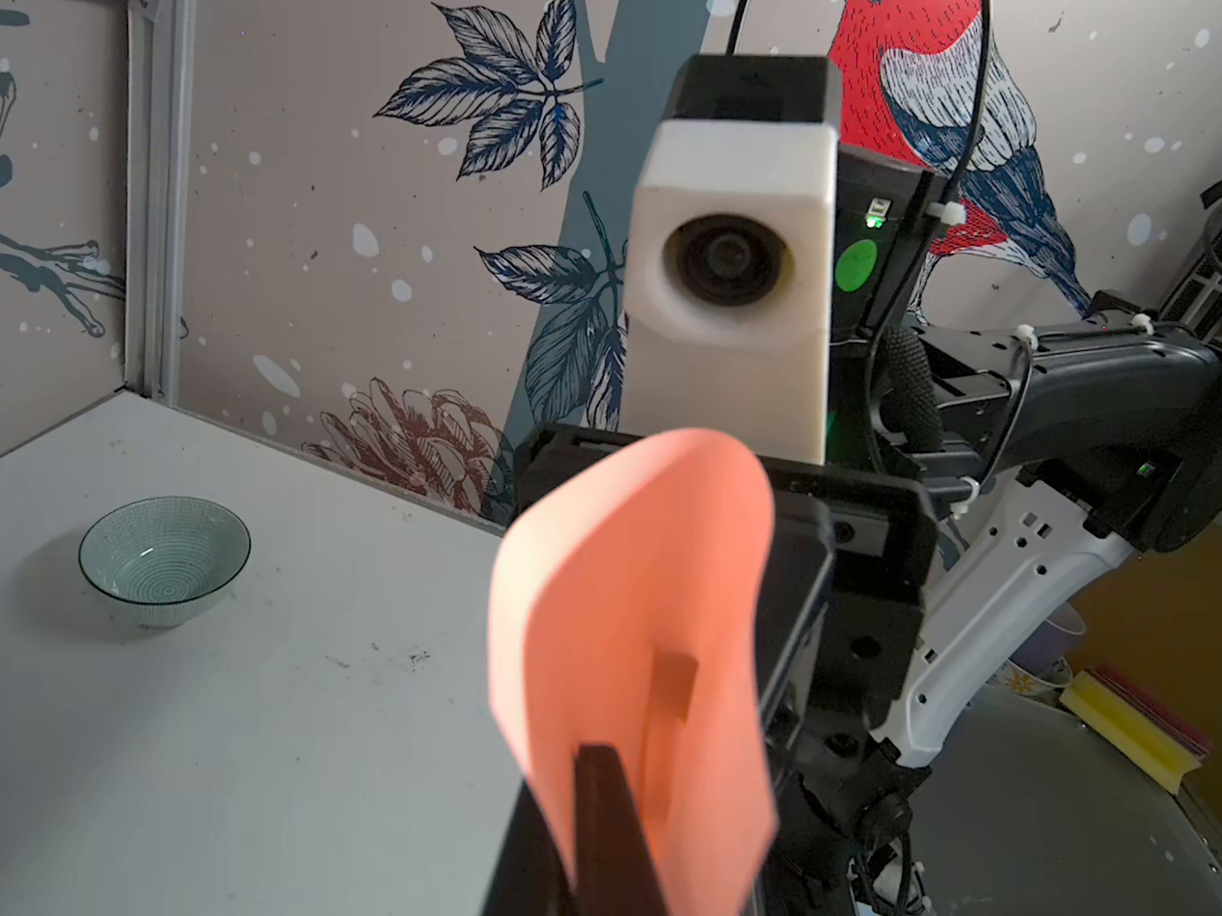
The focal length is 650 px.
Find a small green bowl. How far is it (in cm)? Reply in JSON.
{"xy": [163, 550], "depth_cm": 54.0}
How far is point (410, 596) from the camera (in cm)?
62.4
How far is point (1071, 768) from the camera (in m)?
0.720
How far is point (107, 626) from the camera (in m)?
0.499
